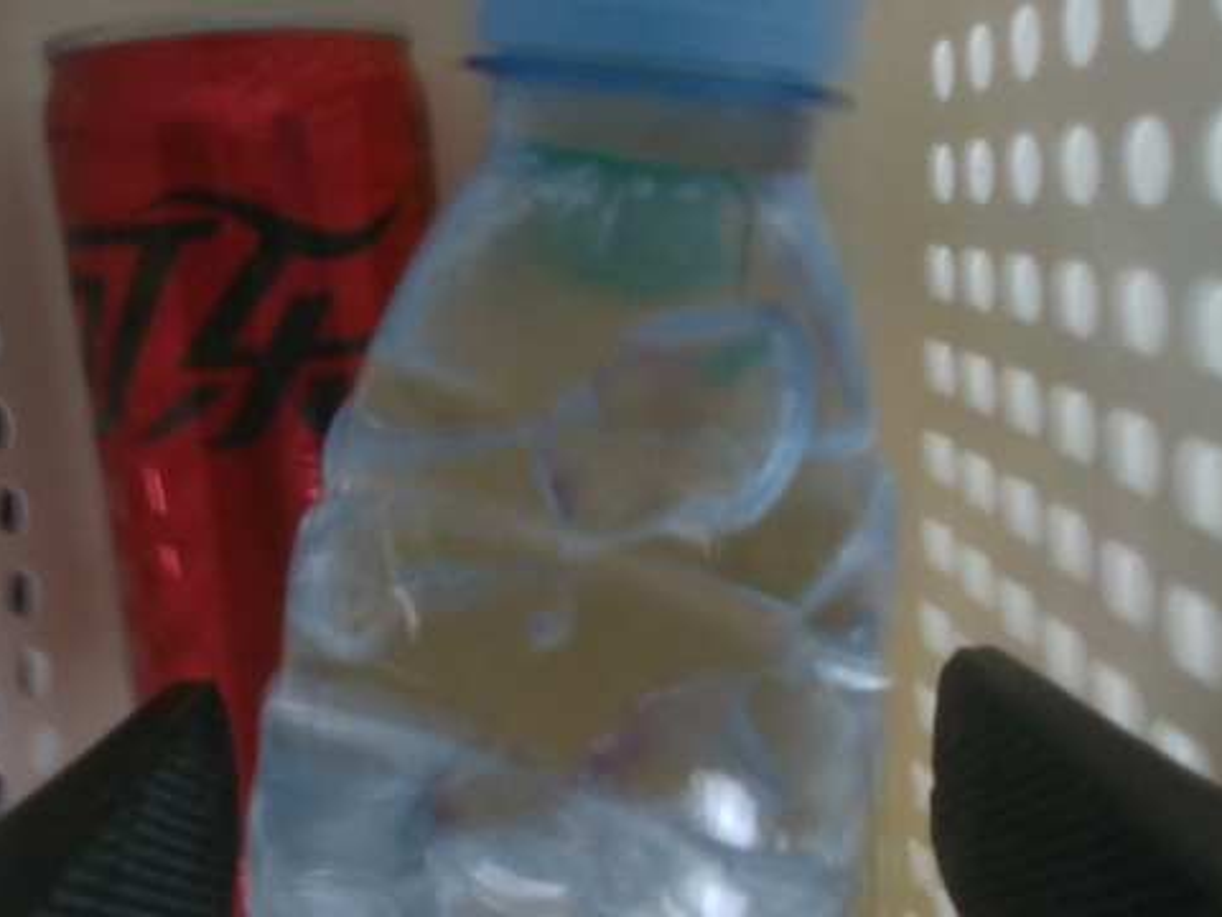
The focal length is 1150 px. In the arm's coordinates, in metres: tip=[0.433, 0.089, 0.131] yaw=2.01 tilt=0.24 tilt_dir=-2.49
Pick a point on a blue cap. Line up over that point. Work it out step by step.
Blue cap: pixel (803, 49)
Where the gripper would land: (612, 552)
Offset right in the image ≈ 0.037 m
Offset up in the image ≈ 0.086 m
Image right, in the arm's axes = (cos(yaw), sin(yaw)) = (cos(2.01), sin(2.01)) = (-0.425, 0.905)
Image up, in the arm's axes = (-sin(yaw), cos(yaw)) = (-0.905, -0.425)
Move = offset right × image right + offset up × image up = 0.037 × (-0.425, 0.905) + 0.086 × (-0.905, -0.425) = (-0.094, -0.003) m
New position = tip + move = (0.433, 0.089) + (-0.094, -0.003) = (0.339, 0.086) m
Distance to move = √((-0.094)² + (-0.003)²) = 0.094 m
Lined up before the move (within 0.02 m)? 0.094 ≥ 0.02, so no
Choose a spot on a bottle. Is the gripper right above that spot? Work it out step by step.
Bottle: pixel (571, 711)
Where the gripper would land: (612, 552)
Offset right in the image ≈ -0.007 m
Offset up in the image ≈ -0.023 m
Image right, in the arm's axes = (cos(yaw), sin(yaw)) = (cos(2.01), sin(2.01)) = (-0.425, 0.905)
Image up, in the arm's axes = (-sin(yaw), cos(yaw)) = (-0.905, -0.425)
Move = offset right × image right + offset up × image up = -0.007 × (-0.425, 0.905) + (-0.023) × (-0.905, -0.425) = (0.024, 0.003) m
New position = tip + move = (0.433, 0.089) + (0.024, 0.003) = (0.457, 0.092) m
Distance to move = √(0.024² + 0.003²) = 0.024 m
Lined up (within 0.02 m)? 0.024 ≥ 0.02, so no
